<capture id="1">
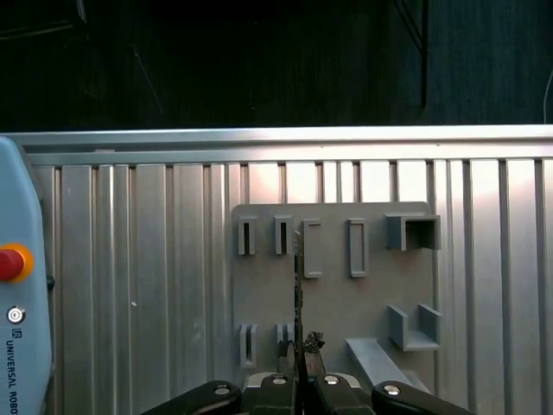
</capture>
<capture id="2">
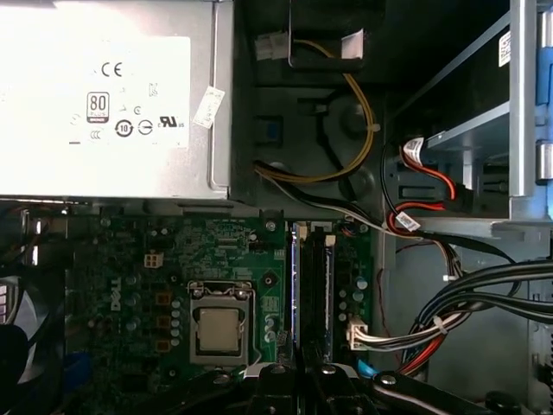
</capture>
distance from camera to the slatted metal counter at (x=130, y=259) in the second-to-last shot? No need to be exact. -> About 36 centimeters.
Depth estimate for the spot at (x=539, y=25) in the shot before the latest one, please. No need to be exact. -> About 123 centimeters.
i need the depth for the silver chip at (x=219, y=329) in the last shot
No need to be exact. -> About 26 centimeters.
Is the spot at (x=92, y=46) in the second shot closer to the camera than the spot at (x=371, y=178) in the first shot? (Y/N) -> Y.
